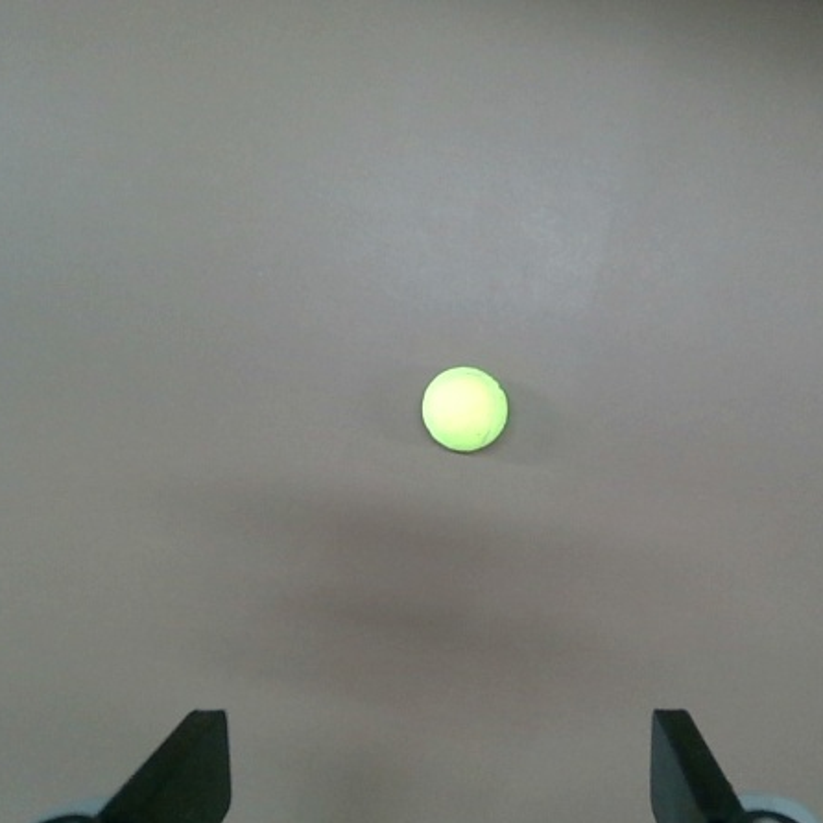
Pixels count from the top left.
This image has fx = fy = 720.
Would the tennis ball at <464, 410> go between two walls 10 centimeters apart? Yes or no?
Yes.
